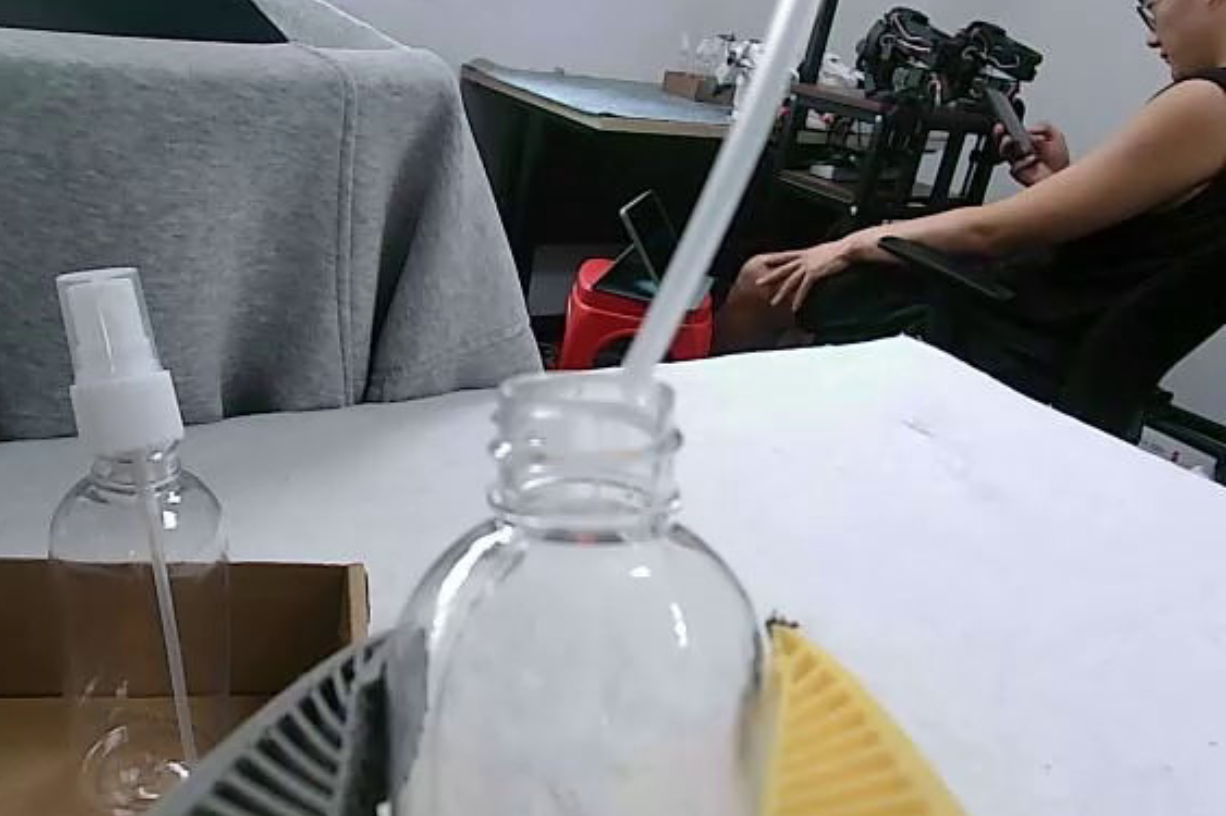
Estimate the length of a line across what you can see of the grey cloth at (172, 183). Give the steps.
Physical size ≈ 17.3 cm
Edges: (159, 41), (195, 420)
Size in the image = √((195 − 159)² + (420 − 41)²) = 381 px
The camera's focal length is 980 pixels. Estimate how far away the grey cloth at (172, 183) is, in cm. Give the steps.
Depth = focal length × physical size / size in the image = 980 × 17.3 / 381 = 44.5 cm
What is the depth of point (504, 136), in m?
2.042
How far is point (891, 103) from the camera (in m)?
1.685
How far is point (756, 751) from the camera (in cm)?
10.5
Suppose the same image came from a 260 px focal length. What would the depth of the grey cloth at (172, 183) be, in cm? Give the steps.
Depth = focal length × physical size / size in the image = 260 × 17.3 / 381 = 11.8 cm
